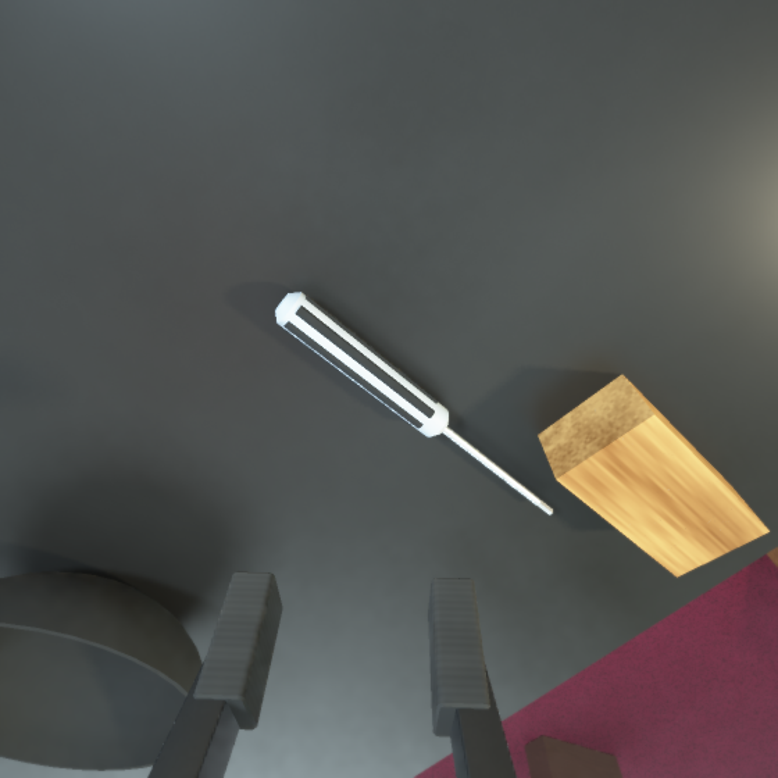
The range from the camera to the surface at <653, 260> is 16.0 centimetres.
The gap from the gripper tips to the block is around 12.5 centimetres.
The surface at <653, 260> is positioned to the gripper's right.
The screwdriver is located 7.7 centimetres from the end effector's fingertips.
